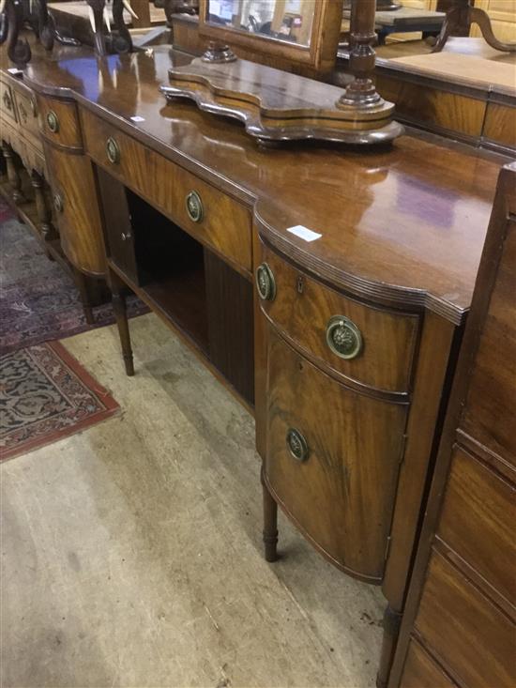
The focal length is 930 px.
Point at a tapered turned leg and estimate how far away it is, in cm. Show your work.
Position in the image: (121, 321)
Endpoints: (113, 272), (130, 374)
Apparent size = √((130 - 113)² + (374 - 272)²) = 103 px
True size ≈ 34.0 cm
Depth = focal length × true size / apparent size = 930 × 34.0 / 103 = 307.0 cm
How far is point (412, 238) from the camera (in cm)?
182.1
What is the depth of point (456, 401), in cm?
168.7
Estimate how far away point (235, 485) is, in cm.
278.4
